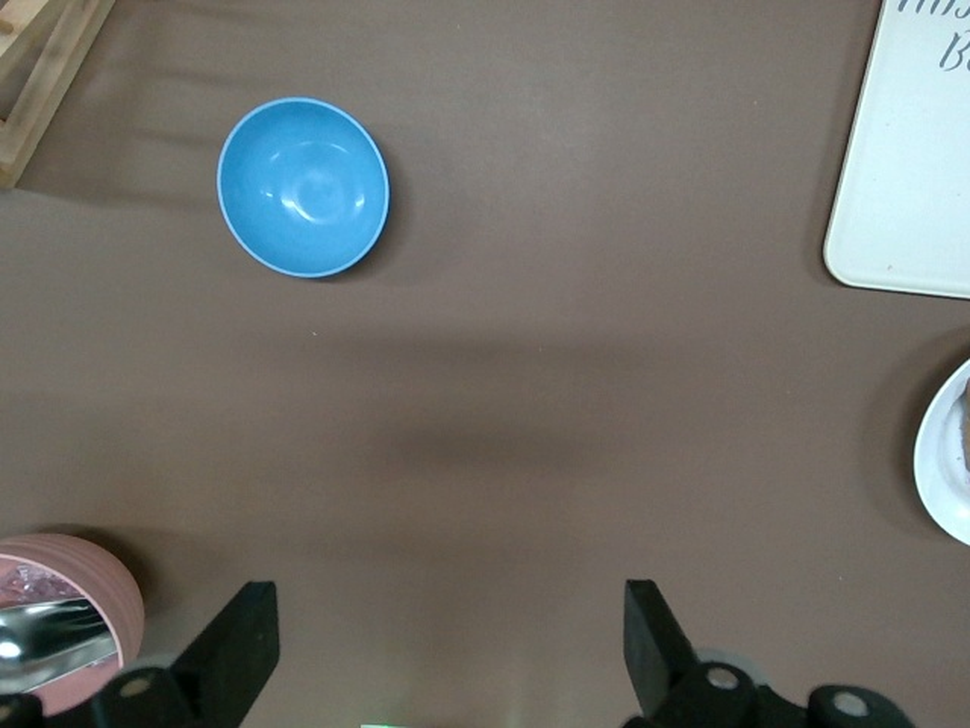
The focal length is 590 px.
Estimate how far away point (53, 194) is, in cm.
50.4
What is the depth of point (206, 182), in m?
0.500
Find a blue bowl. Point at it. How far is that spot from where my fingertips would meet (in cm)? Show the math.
Where the fingertips would meet: pixel (452, 592), depth ≈ 16.4 cm
Blue bowl: pixel (305, 185), depth ≈ 48.9 cm
Ahead = object depth - fingertip depth = 48.9 - 16.4 = 32.5 cm
Right of the fingertips ≈ -14.4 cm
Down from the fingertips ≈ -21.7 cm
Straight-line distance = √(ahead² + right² + down²) = √(32.5² + (-14.4)² + (-21.7)²) = 41.6 cm
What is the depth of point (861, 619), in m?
0.598
